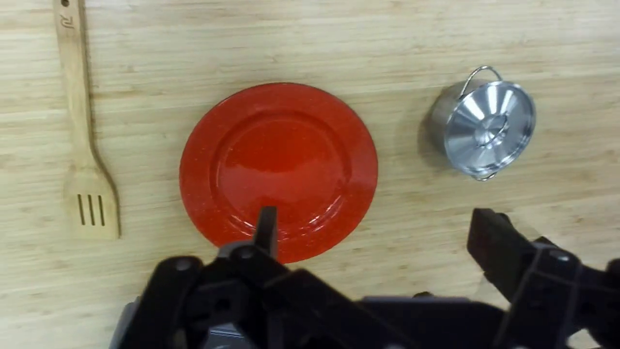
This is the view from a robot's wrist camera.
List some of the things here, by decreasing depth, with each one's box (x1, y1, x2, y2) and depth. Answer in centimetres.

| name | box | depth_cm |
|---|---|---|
| red plate | [180, 83, 377, 263] | 46.6 |
| wooden slotted spatula | [53, 0, 120, 239] | 45.3 |
| small metal pot | [429, 66, 536, 181] | 44.2 |

